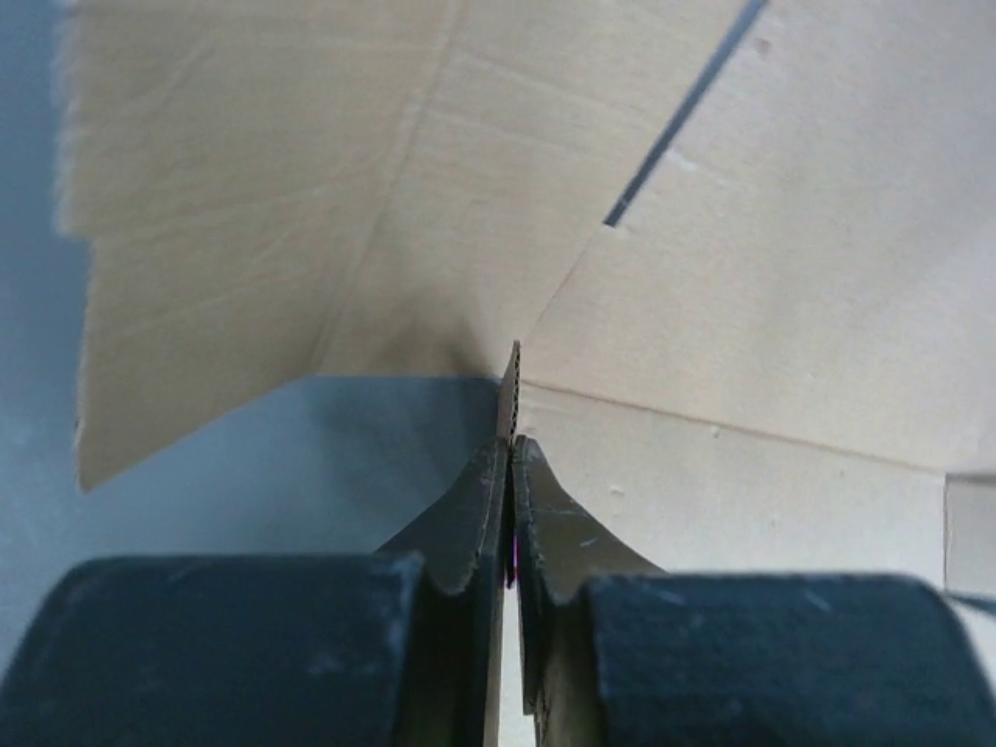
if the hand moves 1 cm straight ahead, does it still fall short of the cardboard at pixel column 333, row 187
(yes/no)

yes

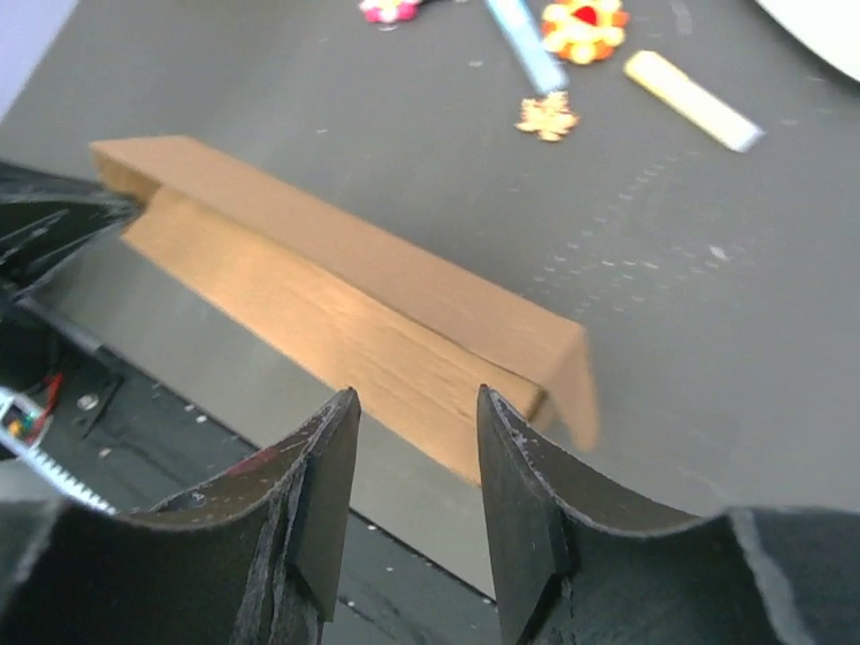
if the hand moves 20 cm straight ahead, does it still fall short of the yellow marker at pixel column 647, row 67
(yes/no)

yes

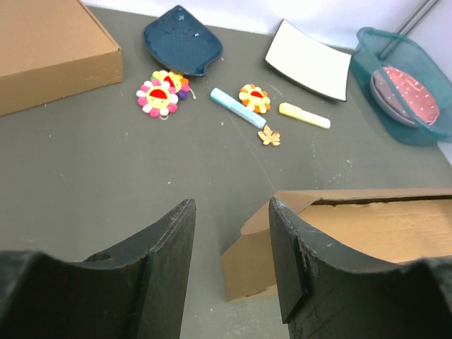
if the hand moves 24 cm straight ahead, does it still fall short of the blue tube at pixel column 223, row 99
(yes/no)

yes

